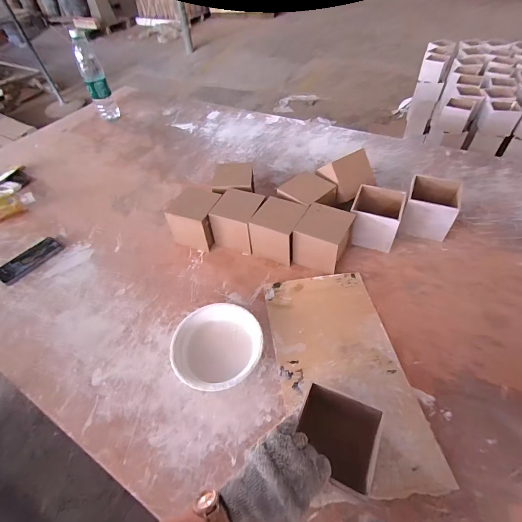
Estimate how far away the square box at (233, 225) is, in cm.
77.1
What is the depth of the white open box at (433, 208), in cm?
76.3
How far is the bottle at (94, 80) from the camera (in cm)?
124.5
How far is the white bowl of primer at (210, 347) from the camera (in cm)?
57.9
